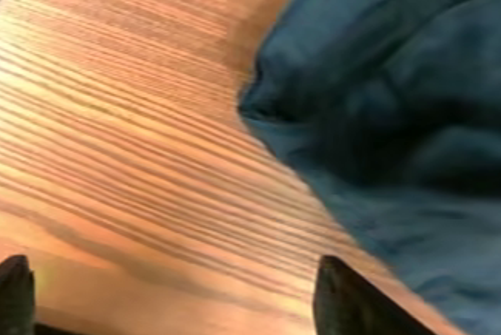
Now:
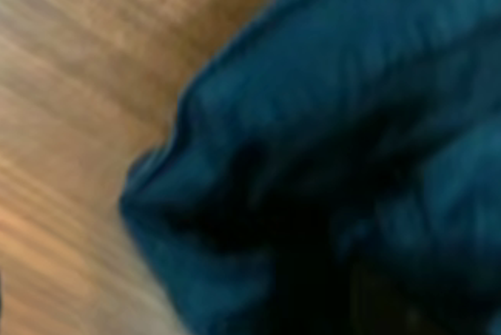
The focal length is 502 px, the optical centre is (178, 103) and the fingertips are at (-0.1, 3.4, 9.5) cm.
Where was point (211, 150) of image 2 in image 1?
[274, 77]
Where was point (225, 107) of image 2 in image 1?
[277, 54]
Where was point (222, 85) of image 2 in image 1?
[275, 44]
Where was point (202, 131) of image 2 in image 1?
[267, 68]
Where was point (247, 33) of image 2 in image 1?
[281, 16]
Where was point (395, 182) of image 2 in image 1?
[371, 74]
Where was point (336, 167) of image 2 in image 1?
[342, 71]
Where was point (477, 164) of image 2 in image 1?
[416, 56]
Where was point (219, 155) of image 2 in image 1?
[279, 78]
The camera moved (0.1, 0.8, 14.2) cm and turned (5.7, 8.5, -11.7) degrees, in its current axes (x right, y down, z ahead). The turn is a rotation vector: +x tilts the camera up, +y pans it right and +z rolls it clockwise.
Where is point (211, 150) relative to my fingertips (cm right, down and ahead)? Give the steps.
Same point in image 1: (274, 77)
Lens distortion: small, but there's too little parallax to triangulate reliably
Estimated depth ≈ 13.6 cm
Right of the camera = (x - centre x) · depth / focal length = (211 - 178) · 13.6 / 502 = 0.9 cm
Down from the camera = (y - centre y) · depth / focal length = (150 - 103) · 13.6 / 502 = 1.3 cm
From the fingertips = (right, down, depth) - fingertips = (0.9, 1.3, 13.6) - (-0.1, 3.4, 9.5) = (1.0, -2.1, 4.1) cm
Would the fingertips close on that exact spot? no
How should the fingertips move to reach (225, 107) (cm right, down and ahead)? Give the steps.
Same point in image 1: (277, 54)
Lens distortion: small, but there's too little parallax to triangulate reliably
Estimated depth ≈ 13.3 cm
Right of the camera = (x - centre x) · depth / focal length = (225 - 178) · 13.3 / 502 = 1.2 cm
Down from the camera = (y - centre y) · depth / focal length = (107 - 103) · 13.3 / 502 = 0.1 cm
From the fingertips = (right, down, depth) - fingertips = (1.2, 0.1, 13.3) - (-0.1, 3.4, 9.5) = (1.3, -3.3, 3.8) cm
Would the fingertips close on that exact spot? no
